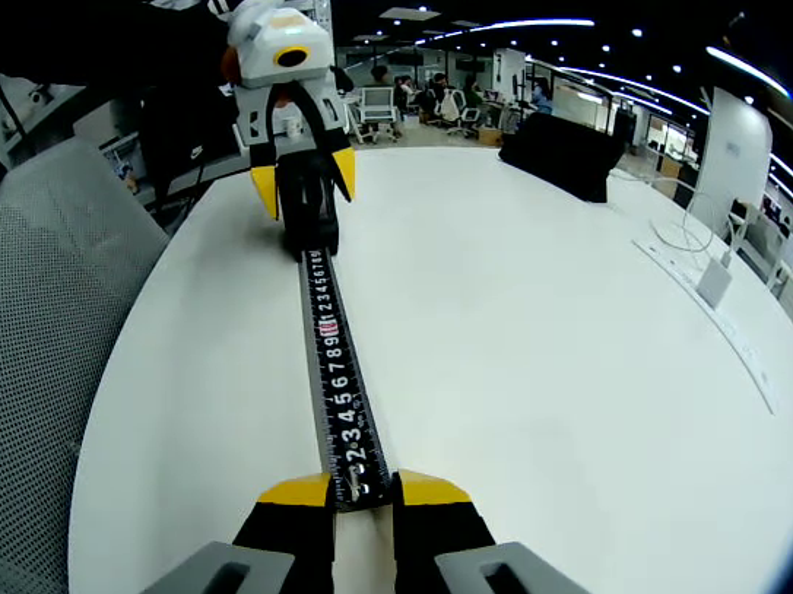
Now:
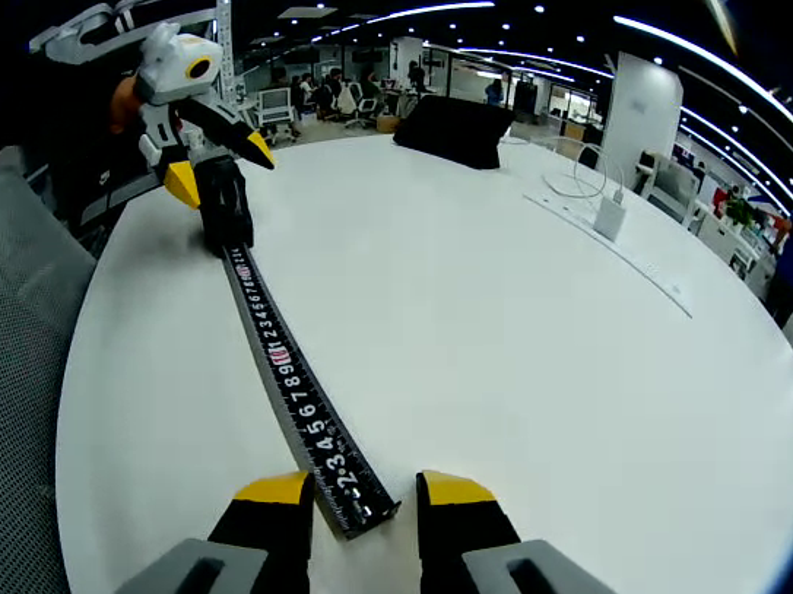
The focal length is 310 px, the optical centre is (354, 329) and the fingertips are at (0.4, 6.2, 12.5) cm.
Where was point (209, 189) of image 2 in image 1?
[294, 185]
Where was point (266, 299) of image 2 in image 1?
[336, 308]
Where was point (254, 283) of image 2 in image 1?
[328, 292]
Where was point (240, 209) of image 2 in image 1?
[325, 211]
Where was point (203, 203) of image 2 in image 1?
[284, 201]
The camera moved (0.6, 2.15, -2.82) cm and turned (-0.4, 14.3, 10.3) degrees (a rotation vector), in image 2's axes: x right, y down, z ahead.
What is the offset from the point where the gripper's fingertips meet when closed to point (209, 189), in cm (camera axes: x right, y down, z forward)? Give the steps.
Match in image 1: (294, 185)
Lens distortion: too large to triangulate
Depth by eye ≈ 23.0 cm
Right of the camera ≈ -12.7 cm
Down from the camera ≈ -12.3 cm
From the fingertips = (right, down, depth) - fingertips = (-12.7, -12.3, 23.0) - (0.4, 6.2, 12.5) = (-13.1, -18.5, 10.5) cm
Between the fingers? no
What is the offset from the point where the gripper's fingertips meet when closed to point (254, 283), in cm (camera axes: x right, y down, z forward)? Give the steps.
Match in image 1: (328, 292)
Lens distortion: too large to triangulate
Depth by eye ≈ 22.1 cm
Right of the camera ≈ -7.4 cm
Down from the camera ≈ -3.4 cm
From the fingertips = (right, down, depth) - fingertips = (-7.4, -3.4, 22.1) - (0.4, 6.2, 12.5) = (-7.8, -9.6, 9.6) cm
Between the fingers? no
